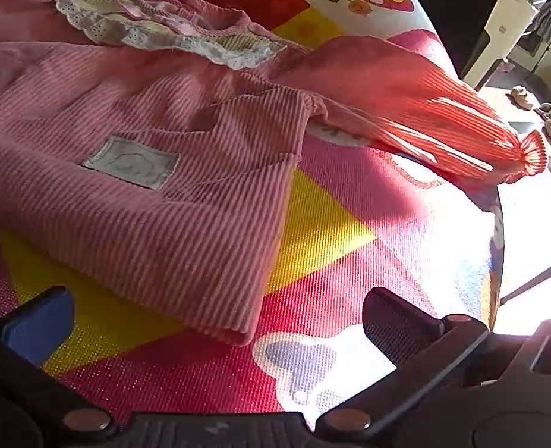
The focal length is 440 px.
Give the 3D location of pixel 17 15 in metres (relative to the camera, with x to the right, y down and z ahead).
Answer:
(-0.227, -0.185, 0.315)

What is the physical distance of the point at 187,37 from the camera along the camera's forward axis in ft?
1.09

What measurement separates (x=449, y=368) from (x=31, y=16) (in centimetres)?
40.3

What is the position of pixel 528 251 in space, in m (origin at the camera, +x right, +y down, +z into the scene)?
(0.916, 0.117, 1.412)

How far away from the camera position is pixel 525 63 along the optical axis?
119.46 inches

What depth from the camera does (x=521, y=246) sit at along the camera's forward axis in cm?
141.9

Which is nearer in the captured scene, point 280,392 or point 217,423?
point 217,423

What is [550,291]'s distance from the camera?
1.10 metres

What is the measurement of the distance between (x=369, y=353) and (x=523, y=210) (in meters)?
1.70

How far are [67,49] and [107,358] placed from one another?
0.24m

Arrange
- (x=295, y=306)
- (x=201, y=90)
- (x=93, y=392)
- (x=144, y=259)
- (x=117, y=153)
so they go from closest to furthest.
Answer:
(x=93, y=392) < (x=144, y=259) < (x=295, y=306) < (x=117, y=153) < (x=201, y=90)

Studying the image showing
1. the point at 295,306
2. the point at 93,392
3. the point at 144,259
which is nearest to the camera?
the point at 93,392

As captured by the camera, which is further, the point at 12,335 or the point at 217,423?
the point at 12,335

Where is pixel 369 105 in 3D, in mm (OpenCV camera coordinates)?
(85, -104, 380)

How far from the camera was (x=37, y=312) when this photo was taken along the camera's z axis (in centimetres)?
9.9

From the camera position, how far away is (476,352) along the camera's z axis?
8.3 cm

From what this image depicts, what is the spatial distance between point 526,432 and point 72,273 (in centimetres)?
19.0

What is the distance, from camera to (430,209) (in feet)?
1.03

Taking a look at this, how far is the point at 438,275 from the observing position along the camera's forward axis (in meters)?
0.27

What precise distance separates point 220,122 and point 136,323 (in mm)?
162

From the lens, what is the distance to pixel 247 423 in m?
0.06

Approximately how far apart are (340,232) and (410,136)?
14.5cm

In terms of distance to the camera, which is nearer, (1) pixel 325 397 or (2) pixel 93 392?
(2) pixel 93 392
